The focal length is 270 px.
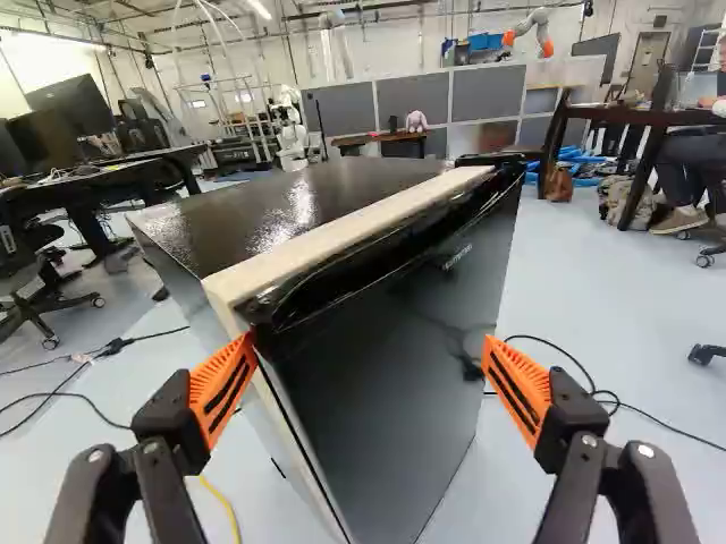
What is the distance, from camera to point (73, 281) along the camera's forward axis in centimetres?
213.7

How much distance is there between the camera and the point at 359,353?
0.236 metres

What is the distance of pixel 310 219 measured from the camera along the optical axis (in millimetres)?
291

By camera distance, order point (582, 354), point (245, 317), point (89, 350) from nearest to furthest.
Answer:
point (245, 317)
point (582, 354)
point (89, 350)

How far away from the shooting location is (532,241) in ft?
6.370

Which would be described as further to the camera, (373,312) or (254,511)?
(254,511)

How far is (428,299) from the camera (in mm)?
302

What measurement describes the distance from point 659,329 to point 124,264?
11.924 feet

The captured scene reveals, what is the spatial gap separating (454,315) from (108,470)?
354 millimetres

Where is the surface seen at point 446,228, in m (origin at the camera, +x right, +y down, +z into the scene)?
(0.080, -0.060, 0.298)

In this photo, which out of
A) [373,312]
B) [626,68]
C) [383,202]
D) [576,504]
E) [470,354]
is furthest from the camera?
[626,68]

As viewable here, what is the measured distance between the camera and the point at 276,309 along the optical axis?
16.9 cm

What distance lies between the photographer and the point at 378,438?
0.317 meters

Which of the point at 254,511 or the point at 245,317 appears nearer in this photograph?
the point at 245,317

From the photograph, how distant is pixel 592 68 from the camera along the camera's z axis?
9.868 feet

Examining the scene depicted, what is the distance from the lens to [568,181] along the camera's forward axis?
2433 millimetres

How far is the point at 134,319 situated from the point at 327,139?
101.45 inches

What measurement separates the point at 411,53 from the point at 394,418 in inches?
340.56

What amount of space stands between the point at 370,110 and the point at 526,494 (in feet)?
11.438

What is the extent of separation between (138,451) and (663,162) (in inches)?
103.06

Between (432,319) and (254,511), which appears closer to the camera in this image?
(432,319)

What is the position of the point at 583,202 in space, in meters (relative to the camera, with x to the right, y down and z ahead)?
(1.978, -0.763, 2.522)

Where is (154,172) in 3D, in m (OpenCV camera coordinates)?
(-1.136, -0.575, 1.389)
